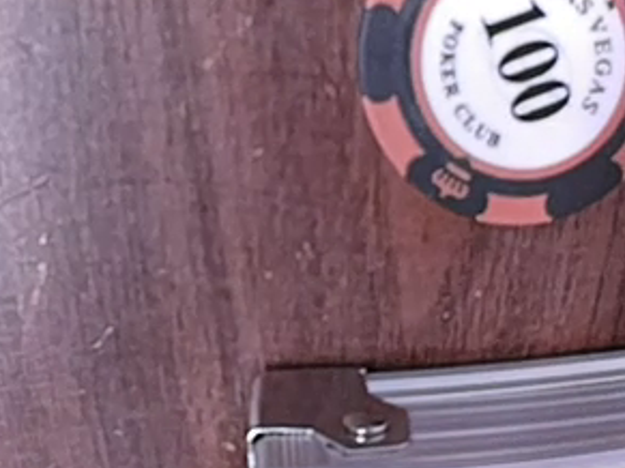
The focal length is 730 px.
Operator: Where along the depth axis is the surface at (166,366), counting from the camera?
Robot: Somewhere near 9.8 centimeters.
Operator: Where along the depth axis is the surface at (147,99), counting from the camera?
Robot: Somewhere near 8.5 centimeters.
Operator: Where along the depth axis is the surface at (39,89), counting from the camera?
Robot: Somewhere near 8.4 centimeters.
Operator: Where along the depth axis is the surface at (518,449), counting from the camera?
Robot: Somewhere near 7.9 centimeters.
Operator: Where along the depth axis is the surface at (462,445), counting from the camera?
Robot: Somewhere near 8.1 centimeters.
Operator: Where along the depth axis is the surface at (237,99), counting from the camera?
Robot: Somewhere near 8.6 centimeters.
